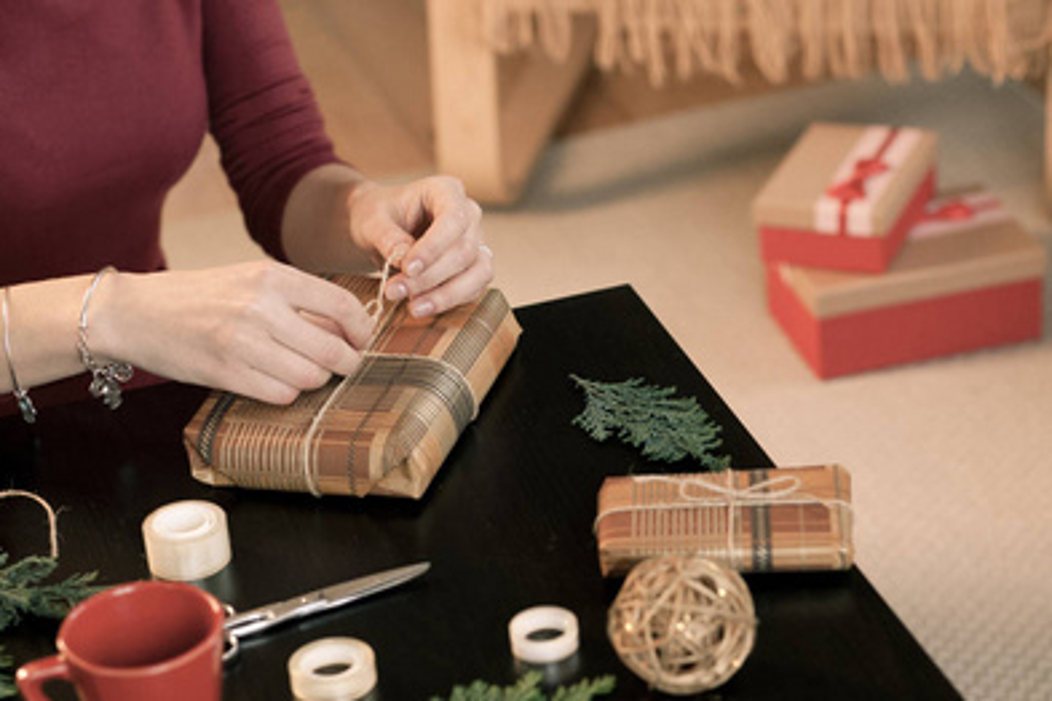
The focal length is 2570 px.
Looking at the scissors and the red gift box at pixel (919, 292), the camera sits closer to the scissors.
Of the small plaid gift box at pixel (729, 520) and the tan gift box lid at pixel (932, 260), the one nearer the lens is the small plaid gift box.
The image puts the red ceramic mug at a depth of 4 feet.
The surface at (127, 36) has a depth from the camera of 6 feet.
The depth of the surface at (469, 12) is 10 feet.
